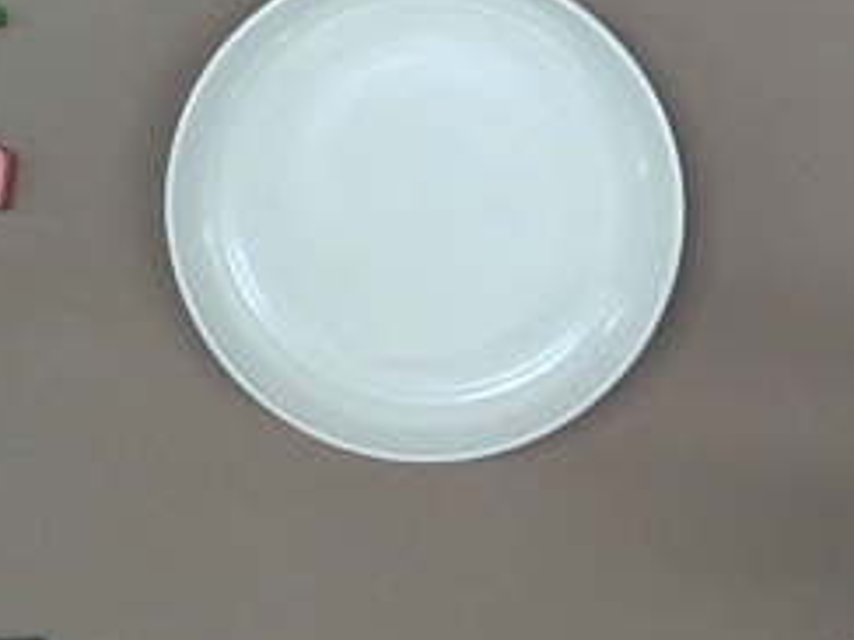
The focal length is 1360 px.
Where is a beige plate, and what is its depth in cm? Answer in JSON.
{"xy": [425, 211], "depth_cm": 53.8}
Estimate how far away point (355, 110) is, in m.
0.532
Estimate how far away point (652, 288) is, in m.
0.530
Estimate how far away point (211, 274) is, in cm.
53.5
